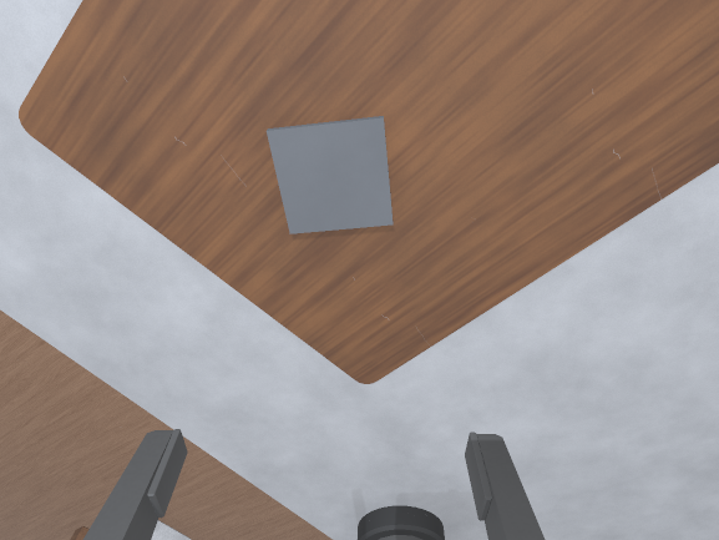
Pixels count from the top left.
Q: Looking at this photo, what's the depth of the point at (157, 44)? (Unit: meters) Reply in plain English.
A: The distance between the lens and the point at (157, 44) is 0.222 meters.
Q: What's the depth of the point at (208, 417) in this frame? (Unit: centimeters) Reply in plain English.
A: Relative to the camera, the point at (208, 417) sits at a depth of 38.1 centimeters.
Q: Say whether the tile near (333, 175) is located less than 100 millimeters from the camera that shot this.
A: No.
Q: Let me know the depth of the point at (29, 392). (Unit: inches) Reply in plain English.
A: The point at (29, 392) has a depth from the camera of 54.1 inches.
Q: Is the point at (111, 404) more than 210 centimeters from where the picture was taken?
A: No.
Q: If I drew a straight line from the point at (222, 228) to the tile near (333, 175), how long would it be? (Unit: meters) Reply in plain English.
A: Measured in 3D, the distance from the point at (222, 228) to the tile near (333, 175) is 0.081 meters.
